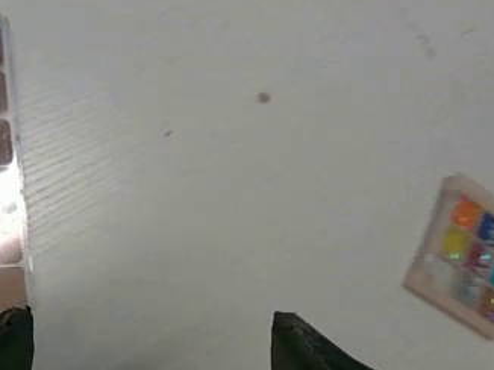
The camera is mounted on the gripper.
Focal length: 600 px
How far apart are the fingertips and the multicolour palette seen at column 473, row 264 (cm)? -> roughly 25.9 cm
